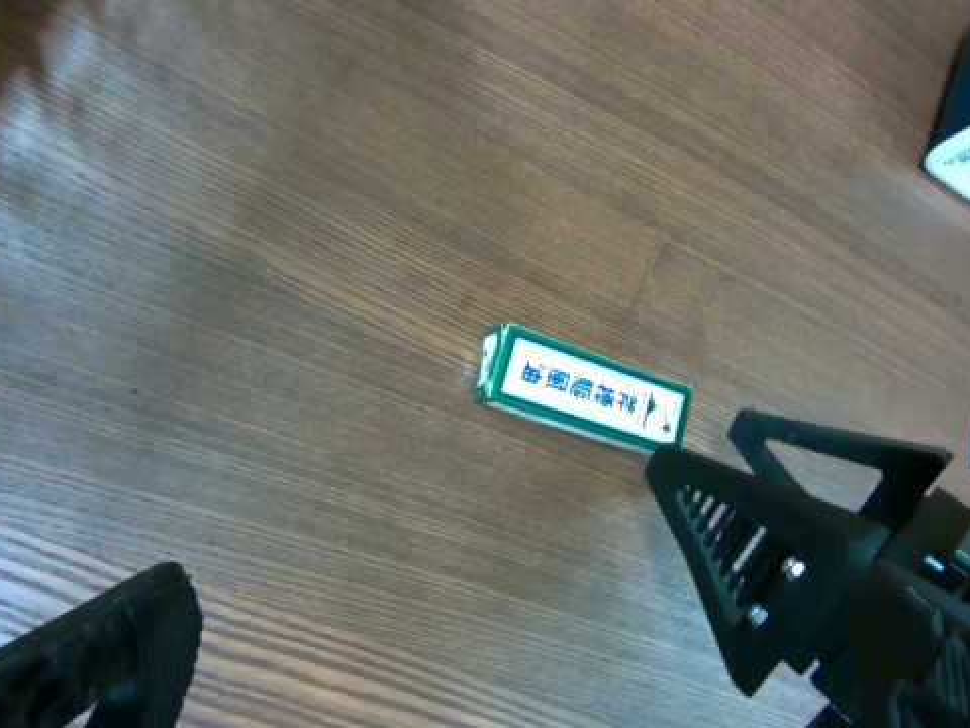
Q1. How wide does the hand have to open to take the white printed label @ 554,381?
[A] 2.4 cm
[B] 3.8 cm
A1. [A]

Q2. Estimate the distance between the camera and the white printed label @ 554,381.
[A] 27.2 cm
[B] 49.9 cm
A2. [A]

